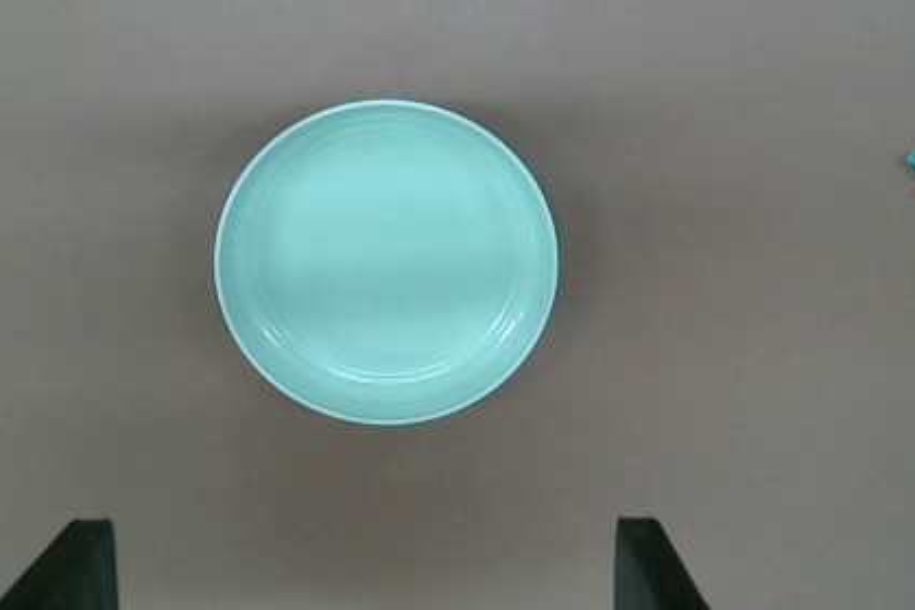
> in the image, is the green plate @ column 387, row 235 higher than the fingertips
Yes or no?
Yes
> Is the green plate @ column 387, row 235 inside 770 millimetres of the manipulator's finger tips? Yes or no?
Yes
